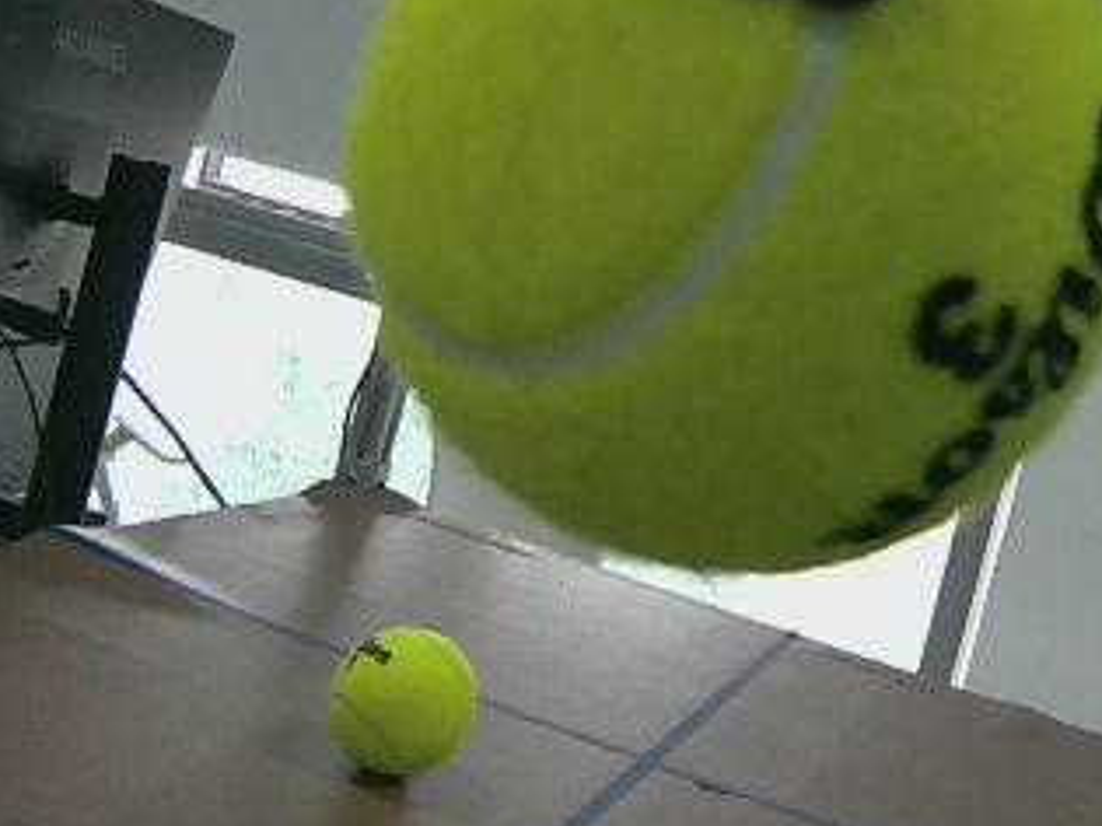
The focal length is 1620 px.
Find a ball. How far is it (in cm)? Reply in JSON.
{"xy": [400, 712], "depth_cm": 75.2}
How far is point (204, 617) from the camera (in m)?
0.920
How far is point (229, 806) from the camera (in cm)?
69.1
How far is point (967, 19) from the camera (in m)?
0.127
